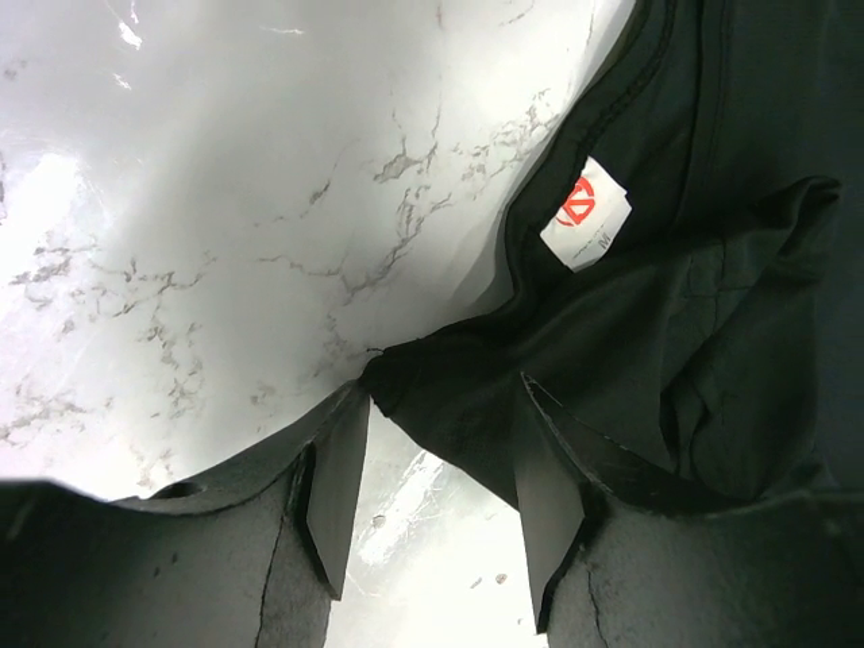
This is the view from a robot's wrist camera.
**To centre the small white tag at pixel x=586, y=223 by trimming the frame, which side should I trim, left or right?**
Left.

**Is nudging the small white tag at pixel x=586, y=223 to the right in the camera frame the way to close the gap between it and the gripper?**
No.

**To slide the black cloth at pixel x=679, y=344 away from the centre of the photo, which side of it should you push on, right or left?**
Left.

